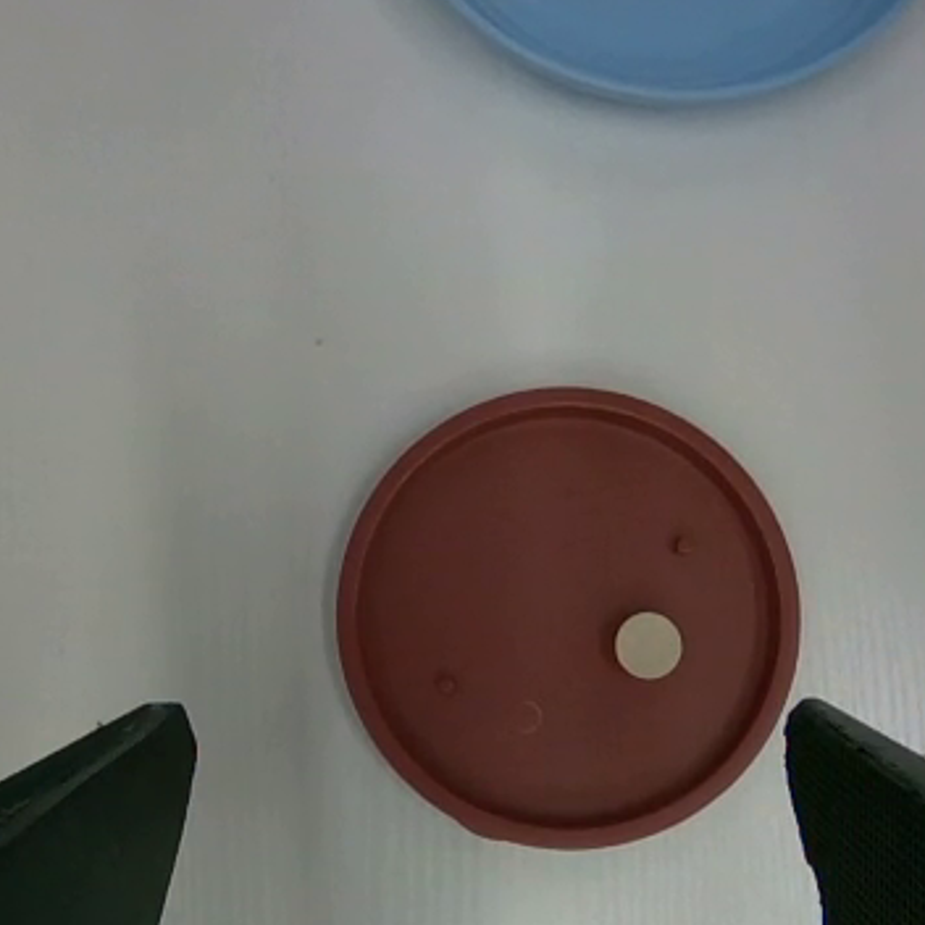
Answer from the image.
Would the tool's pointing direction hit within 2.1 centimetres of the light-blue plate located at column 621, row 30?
no
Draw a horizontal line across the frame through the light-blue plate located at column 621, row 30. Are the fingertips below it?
yes
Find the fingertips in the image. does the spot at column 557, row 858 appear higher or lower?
lower
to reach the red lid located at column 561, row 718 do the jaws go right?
yes
